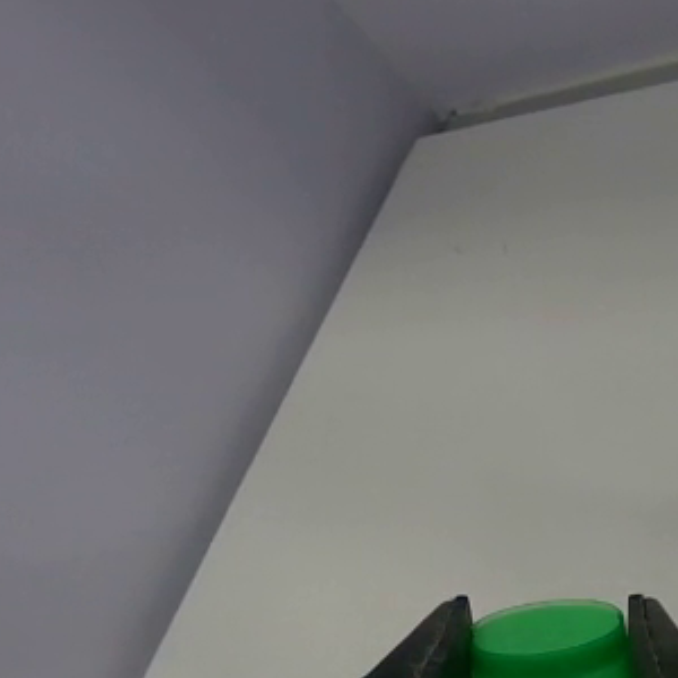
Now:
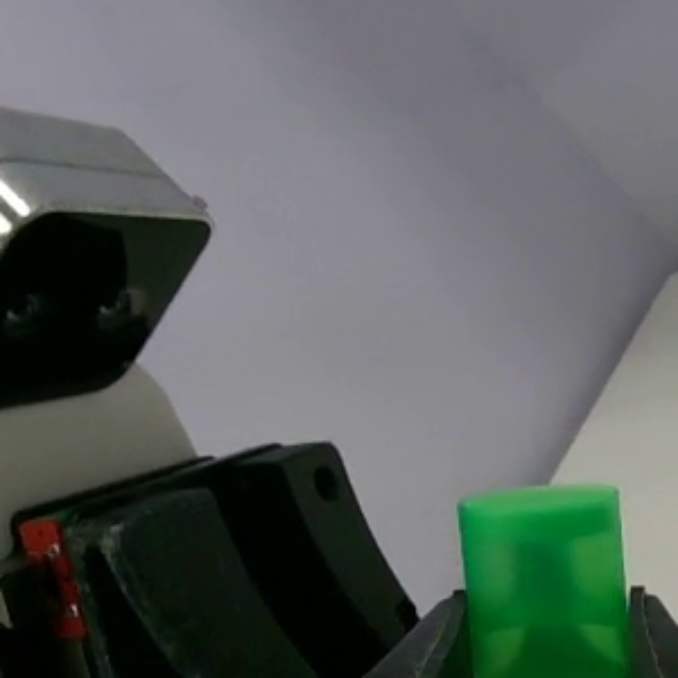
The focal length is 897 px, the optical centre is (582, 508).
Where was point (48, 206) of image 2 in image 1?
moved
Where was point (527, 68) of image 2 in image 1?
out of view
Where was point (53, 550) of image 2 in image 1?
moved
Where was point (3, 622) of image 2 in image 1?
moved
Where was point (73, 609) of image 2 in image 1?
moved
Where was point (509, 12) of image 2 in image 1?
out of view
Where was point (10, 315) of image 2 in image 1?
moved
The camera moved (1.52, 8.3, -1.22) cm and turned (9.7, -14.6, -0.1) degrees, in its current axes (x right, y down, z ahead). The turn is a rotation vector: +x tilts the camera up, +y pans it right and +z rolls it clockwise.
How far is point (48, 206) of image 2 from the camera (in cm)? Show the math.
Same point in image 1: it moved, so can't triangulate
Depth by eye: about 12.3 cm
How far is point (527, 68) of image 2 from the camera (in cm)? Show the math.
Same point in image 1: out of view, so can't triangulate
Depth by eye: about 81.3 cm
